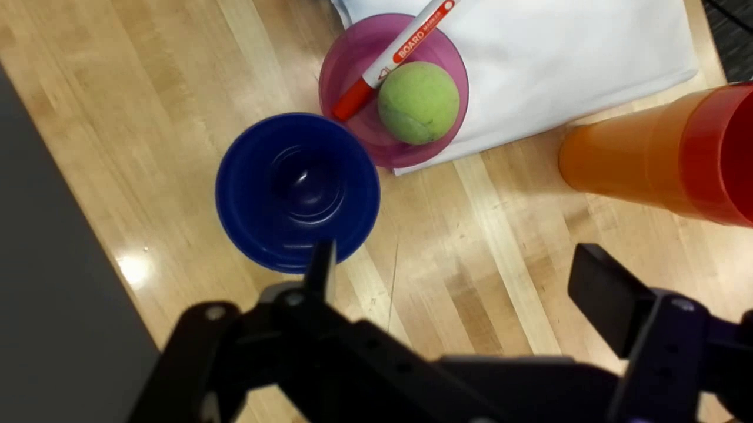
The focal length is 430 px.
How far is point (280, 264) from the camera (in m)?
0.247
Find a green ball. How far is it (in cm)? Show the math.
Pixel: (419, 96)
Edge pixels: (390, 74), (448, 132)
Span in pixels = √((448 − 390)² + (132 − 74)²) = 82 px
Real span ≈ 6.4 cm
Depth = focal length × real span ÷ span in pixels = 430 × 6.4 ÷ 82 = 33.6 cm
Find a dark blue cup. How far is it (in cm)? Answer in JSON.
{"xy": [296, 192], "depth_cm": 28.5}
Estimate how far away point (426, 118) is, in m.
0.326
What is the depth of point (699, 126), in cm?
25.3
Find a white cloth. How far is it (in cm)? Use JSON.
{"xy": [566, 57], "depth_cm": 39.9}
